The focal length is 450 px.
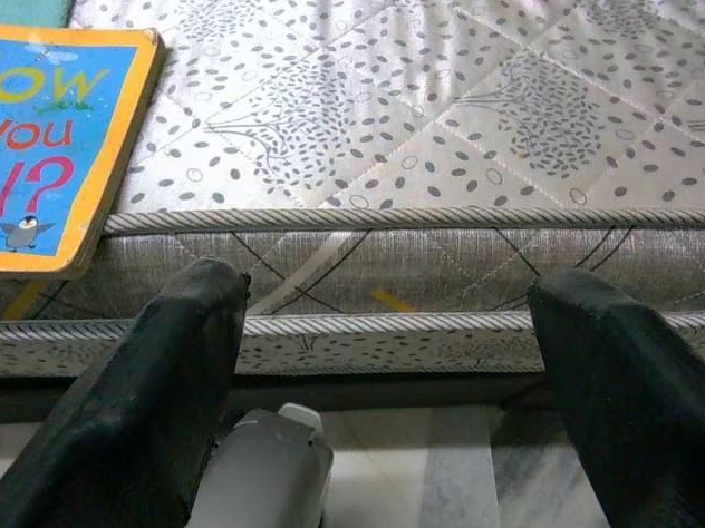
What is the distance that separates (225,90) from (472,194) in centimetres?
17.7

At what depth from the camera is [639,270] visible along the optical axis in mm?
266

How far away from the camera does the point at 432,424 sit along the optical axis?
616 millimetres

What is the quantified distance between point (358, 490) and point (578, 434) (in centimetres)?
56.1

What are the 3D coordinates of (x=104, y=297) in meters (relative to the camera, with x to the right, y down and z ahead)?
(-0.146, 0.020, 0.269)

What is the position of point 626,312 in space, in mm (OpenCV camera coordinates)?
(42, 7, 70)

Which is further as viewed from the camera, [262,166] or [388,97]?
[388,97]

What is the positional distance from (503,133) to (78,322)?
29.1cm

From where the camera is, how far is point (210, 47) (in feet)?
1.071

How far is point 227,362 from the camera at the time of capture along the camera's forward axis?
0.087m

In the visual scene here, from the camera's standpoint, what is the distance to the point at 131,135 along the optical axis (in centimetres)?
27.8

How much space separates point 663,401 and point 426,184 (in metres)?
0.220

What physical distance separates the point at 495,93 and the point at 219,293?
28.0cm

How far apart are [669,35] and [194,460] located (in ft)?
1.378

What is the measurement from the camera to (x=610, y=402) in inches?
2.75

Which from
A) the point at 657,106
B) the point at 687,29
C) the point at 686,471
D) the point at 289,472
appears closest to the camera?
the point at 686,471

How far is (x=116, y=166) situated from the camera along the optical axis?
10.39 inches

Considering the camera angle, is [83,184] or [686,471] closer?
[686,471]

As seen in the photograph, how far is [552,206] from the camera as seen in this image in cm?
26.4

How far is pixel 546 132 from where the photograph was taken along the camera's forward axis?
0.290 metres

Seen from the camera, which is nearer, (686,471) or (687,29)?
(686,471)

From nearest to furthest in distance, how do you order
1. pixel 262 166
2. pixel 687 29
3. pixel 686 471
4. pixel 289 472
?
pixel 686 471, pixel 289 472, pixel 262 166, pixel 687 29

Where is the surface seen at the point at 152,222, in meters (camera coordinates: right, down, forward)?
(-0.111, -0.023, 0.253)
